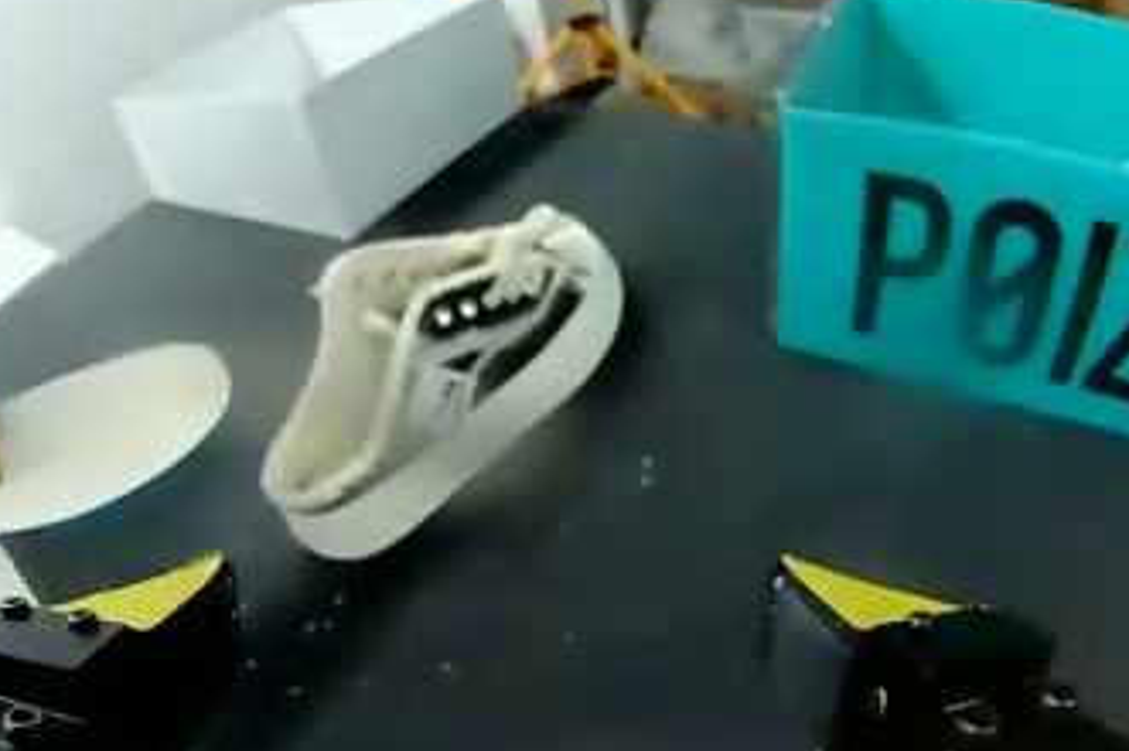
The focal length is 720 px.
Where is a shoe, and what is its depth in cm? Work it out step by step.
Location: (462, 339)
Opposite edges: (339, 261), (501, 451)
Span in pixels = sqrt((501 - 339)^2 + (451 - 261)^2) = 250 px
True span: about 13.8 cm
Distance = focal length * true span / span in pixels = 720 * 13.8 / 250 = 39.7 cm
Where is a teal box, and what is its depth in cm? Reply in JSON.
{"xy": [1093, 220], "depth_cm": 24.9}
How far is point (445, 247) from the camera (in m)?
0.42
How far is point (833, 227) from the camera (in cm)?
34.3
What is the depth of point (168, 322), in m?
0.58
